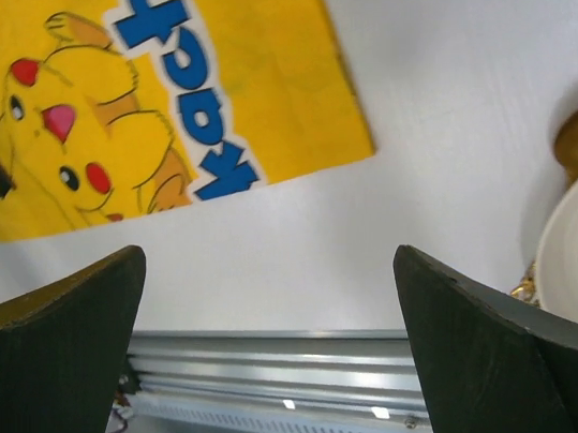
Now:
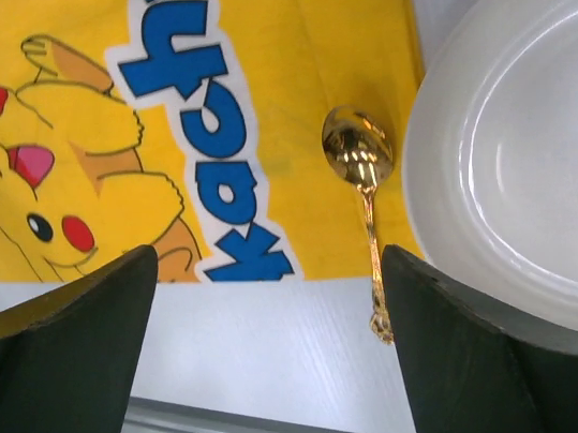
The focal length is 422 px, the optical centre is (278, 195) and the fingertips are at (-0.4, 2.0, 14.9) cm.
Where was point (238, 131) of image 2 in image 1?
[204, 64]
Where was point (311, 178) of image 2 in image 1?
[260, 92]
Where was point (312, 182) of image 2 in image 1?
[261, 96]
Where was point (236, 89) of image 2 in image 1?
[198, 30]
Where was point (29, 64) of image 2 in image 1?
[52, 38]
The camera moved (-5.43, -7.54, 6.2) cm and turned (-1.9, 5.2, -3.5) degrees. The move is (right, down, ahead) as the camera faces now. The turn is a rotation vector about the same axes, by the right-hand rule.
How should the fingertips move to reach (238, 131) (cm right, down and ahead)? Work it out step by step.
In image 1: (204, 64)
Lens distortion: small
Without the rotation = (204, 64) rotated by (1.9, -5.2, 3.5) degrees = (172, 40)
Disparity in y = 40 - 131 = -91 px
Pixels from centre = 40 - 195 = -155 px
Depth = (focal length · move down - pixels from centre · move ahead) / disparity = (422 · (-7.54) - (-155) · 6.2) / (-91) = (-3181.88 - (-961)) / (-91) = -2220.88 / (-91) = 24.4 cm
Right of the camera = (x - centre x) · depth / focal length = (238 - 278) · 24.4 / 422 = -2.3 cm
Down from the camera = (y - centre y) · depth / focal length = (131 - 195) · 24.4 / 422 = -3.7 cm
Offset = (right, down, depth) - fingertips = (-2.3, -3.7, 24.4) - (-0.4, 2.0, 14.9) = (-1.9, -5.7, 9.5) cm
Between the fingers? no
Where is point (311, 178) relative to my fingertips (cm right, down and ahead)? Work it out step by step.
In image 1: (260, 92)
Lens distortion: small
Without the rotation = (260, 92) rotated by (1.9, -5.2, 3.5) degrees = (228, 74)
Disparity in y = 74 - 178 = -104 px
Pixels from centre = 74 - 195 = -121 px
Depth = (focal length · move down - pixels from centre · move ahead) / disparity = (422 · (-7.54) - (-121) · 6.2) / (-104) = (-3181.88 - (-750.2)) / (-104) = -2431.68 / (-104) = 23.4 cm
Right of the camera = (x - centre x) · depth / focal length = (311 - 278) · 23.4 / 422 = 1.8 cm
Down from the camera = (y - centre y) · depth / focal length = (178 - 195) · 23.4 / 422 = -0.9 cm
Offset = (right, down, depth) - fingertips = (1.8, -0.9, 23.4) - (-0.4, 2.0, 14.9) = (2.2, -2.9, 8.5) cm
Between the fingers? no
